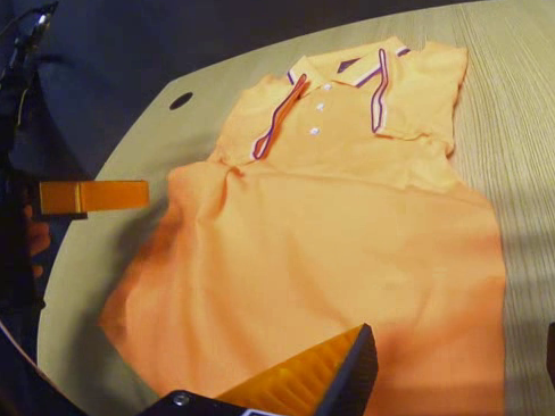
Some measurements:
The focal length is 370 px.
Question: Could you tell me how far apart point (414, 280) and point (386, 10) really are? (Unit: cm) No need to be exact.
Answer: 56

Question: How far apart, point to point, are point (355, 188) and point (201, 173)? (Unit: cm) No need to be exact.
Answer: 19

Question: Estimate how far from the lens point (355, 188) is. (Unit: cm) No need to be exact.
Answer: 30

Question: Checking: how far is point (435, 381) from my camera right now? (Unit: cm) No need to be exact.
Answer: 18

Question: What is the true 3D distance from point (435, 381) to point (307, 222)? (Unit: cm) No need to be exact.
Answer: 17

